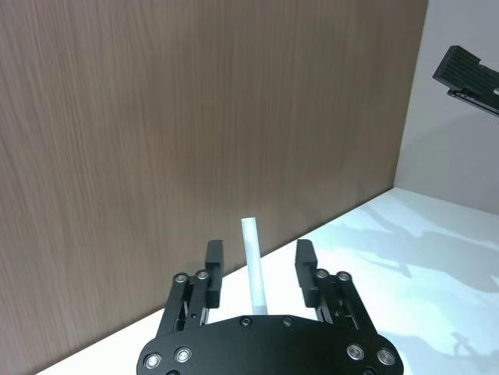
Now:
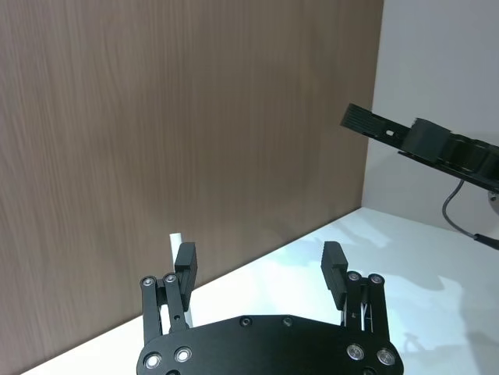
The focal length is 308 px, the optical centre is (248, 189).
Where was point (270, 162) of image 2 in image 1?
[311, 134]
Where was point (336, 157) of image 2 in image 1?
[375, 132]
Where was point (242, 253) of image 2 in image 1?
[277, 235]
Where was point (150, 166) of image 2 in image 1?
[185, 134]
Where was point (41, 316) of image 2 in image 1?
[65, 306]
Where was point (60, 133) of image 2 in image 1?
[84, 91]
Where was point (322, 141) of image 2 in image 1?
[363, 113]
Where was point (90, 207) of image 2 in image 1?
[118, 181]
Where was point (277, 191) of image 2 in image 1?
[315, 167]
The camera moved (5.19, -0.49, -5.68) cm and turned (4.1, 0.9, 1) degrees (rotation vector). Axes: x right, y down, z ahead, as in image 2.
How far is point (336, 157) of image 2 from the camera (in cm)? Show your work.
Same point in image 1: (375, 132)
Lens distortion: small
Corrected for the turn = (375, 132) rotated by (-4.1, -0.9, -1) degrees = (367, 153)
Parallax in x = 367 - 336 = 31 px
Pixels from centre = 367 - 248 = 119 px
Depth = (focal length × move right - pixels from centre × move ahead) / parallax = (308 × 5.19 - 119 × (-5.68)) / 31 = (1598.52 - (-675.92)) / 31 = 2274.44 / 31 = 73.4 cm
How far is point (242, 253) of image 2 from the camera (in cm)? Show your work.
Same point in image 1: (277, 235)
Lens distortion: small
Corrected for the turn = (277, 235) rotated by (-4.1, -0.9, -1) degrees = (273, 257)
Parallax in x = 273 - 242 = 31 px
Pixels from centre = 273 - 248 = 25 px
Depth = (focal length × move right - pixels from centre × move ahead) / parallax = (308 × 5.19 - 25 × (-5.68)) / 31 = (1598.52 - (-142)) / 31 = 1740.52 / 31 = 56.1 cm
